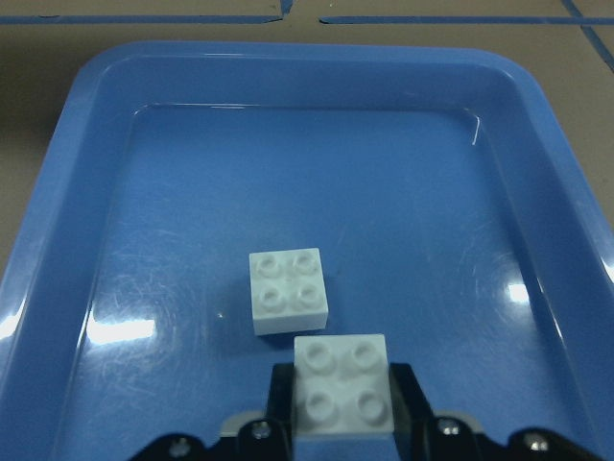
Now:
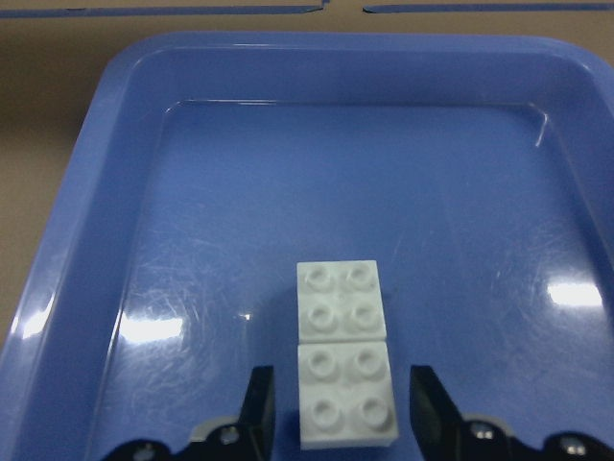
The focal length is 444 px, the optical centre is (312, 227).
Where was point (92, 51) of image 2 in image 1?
[64, 57]
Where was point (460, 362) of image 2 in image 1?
[393, 332]
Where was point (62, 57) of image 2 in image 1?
[35, 62]
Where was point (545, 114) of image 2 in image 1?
[477, 117]
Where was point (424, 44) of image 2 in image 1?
[369, 55]
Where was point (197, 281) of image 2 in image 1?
[162, 267]
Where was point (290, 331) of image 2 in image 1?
[245, 311]
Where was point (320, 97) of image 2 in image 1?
[277, 102]
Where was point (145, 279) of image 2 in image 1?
[114, 265]
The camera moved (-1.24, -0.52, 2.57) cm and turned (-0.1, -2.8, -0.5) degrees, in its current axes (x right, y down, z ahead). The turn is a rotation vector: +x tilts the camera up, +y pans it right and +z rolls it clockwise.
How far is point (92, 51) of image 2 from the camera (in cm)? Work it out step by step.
Match in image 1: (64, 57)
Lens distortion: small
Without the rotation = (64, 57) rotated by (0.1, 2.8, 0.5) degrees = (93, 58)
Shift in y = 58 − 51 = 7 px, too small to triangulate
Estimated depth ≈ 28.3 cm
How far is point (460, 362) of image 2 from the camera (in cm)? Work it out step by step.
Match in image 1: (393, 332)
Lens distortion: small
Without the rotation = (393, 332) rotated by (0.1, 2.8, 0.5) degrees = (415, 333)
Shift in x = 415 − 460 = -45 px
Pixels from centre = 415 − 312 = 103 px
Depth = (focal length × move right − pixels from centre × move ahead) ÷ shift = (444 × (-1.24) − 103 × 2.57) ÷ (-45) = (-550.56 − 264.71) ÷ (-45) = -815.27 ÷ (-45) = 18.1 cm
